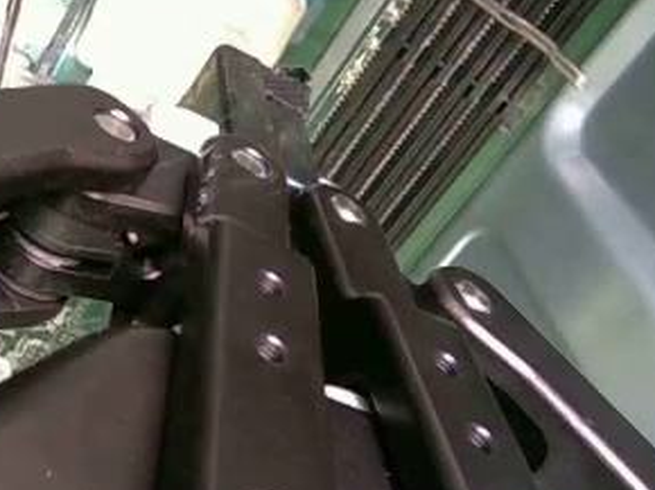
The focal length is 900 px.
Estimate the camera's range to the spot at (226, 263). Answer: That's 9.4 centimetres.
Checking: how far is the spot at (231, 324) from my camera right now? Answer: 8.5 centimetres, roughly.
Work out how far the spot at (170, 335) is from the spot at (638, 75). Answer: I'd say 16.5 centimetres.
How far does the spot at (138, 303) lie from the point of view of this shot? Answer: About 11.5 centimetres from the camera.
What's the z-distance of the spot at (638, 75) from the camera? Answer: Estimated at 22.0 centimetres.
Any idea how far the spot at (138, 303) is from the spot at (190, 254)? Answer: Somewhere around 1.7 centimetres.
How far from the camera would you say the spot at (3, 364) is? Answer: Roughly 25.2 centimetres.
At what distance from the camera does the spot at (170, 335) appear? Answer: The depth is 8.9 centimetres.
